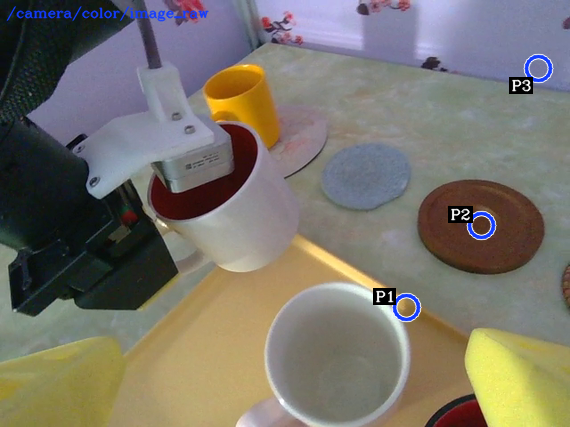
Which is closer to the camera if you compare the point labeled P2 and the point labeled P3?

point labeled P2

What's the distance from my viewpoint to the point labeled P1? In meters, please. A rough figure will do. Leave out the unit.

0.30

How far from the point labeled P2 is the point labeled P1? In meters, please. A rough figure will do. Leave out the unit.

0.12

